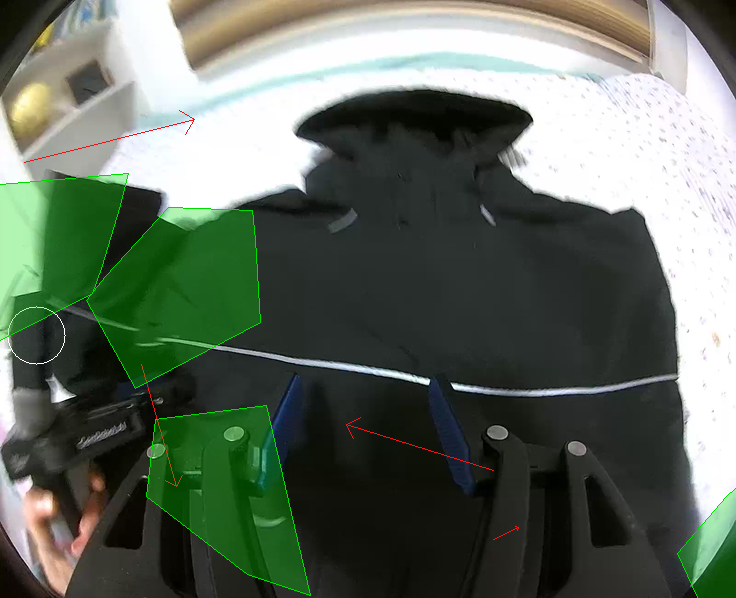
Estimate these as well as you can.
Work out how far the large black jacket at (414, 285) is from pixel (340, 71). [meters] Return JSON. {"result_m": 0.688}
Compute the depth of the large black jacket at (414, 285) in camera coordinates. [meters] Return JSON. {"result_m": 0.188}
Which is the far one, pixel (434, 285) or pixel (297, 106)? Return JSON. {"result": "pixel (297, 106)"}
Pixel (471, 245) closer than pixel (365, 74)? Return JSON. {"result": true}
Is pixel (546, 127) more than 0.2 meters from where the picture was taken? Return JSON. {"result": true}
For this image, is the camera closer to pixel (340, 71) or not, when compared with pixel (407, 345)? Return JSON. {"result": false}
